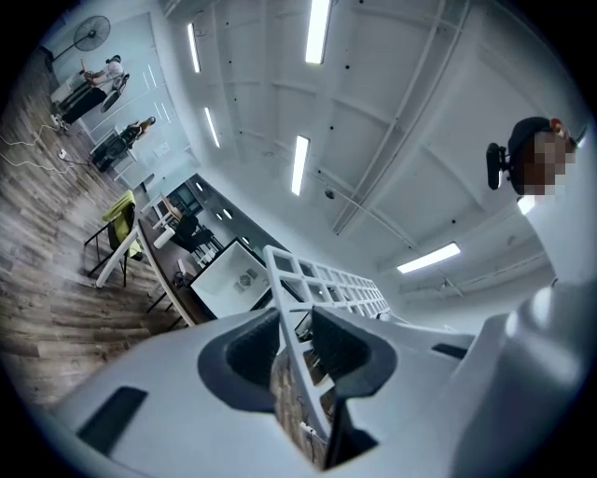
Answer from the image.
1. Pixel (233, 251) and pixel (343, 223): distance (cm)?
I get 296.8 cm.
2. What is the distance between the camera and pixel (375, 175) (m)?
Estimated at 2.168 m.
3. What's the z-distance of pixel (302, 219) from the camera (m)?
It's about 3.989 m away.
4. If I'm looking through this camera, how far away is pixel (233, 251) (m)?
It's about 0.922 m away.
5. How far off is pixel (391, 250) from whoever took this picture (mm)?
2939 mm from the camera.
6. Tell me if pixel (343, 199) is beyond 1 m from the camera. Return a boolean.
true
